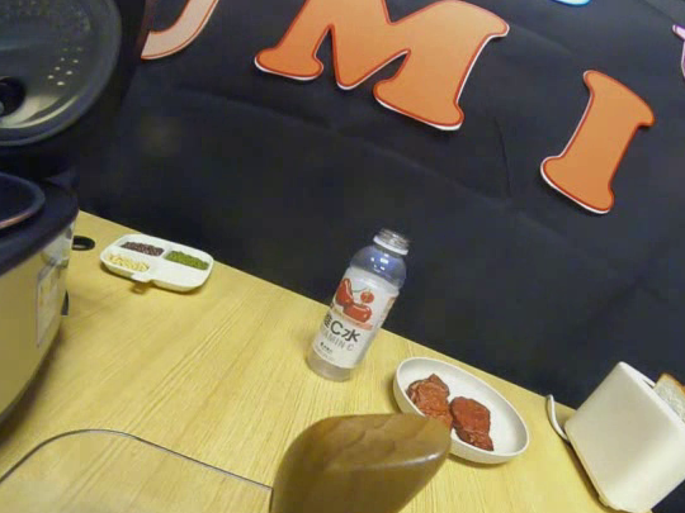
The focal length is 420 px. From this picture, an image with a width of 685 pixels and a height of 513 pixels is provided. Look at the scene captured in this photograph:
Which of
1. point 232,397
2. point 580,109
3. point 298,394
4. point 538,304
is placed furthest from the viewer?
point 538,304

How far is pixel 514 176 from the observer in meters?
0.64

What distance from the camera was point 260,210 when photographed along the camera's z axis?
704mm

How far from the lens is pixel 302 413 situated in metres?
0.36

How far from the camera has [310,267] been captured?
0.72 m

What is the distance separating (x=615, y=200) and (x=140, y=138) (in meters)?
0.88

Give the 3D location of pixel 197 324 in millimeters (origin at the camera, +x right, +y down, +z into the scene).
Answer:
(-176, 90, 464)

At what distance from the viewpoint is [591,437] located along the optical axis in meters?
0.46

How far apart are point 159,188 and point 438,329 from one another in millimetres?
604

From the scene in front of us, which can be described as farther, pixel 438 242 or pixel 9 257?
pixel 438 242

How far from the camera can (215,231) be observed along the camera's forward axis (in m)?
0.72

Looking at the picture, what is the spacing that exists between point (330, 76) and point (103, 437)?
650 mm

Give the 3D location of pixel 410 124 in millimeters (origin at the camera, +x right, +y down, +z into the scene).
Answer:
(113, -251, 638)

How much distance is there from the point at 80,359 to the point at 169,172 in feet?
1.60

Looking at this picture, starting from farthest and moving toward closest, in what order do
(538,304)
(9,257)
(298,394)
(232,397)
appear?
(538,304) → (298,394) → (232,397) → (9,257)

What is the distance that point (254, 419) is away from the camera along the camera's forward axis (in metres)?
0.33

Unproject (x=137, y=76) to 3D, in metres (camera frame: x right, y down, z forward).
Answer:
(-0.372, -0.421, 0.647)

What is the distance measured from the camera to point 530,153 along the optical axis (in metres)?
0.63

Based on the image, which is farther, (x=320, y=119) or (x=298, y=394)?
(x=320, y=119)

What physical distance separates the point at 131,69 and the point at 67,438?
317 mm

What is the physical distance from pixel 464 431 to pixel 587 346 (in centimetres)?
46.0

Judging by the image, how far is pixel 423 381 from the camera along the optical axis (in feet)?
1.59

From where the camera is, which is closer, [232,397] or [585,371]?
[232,397]
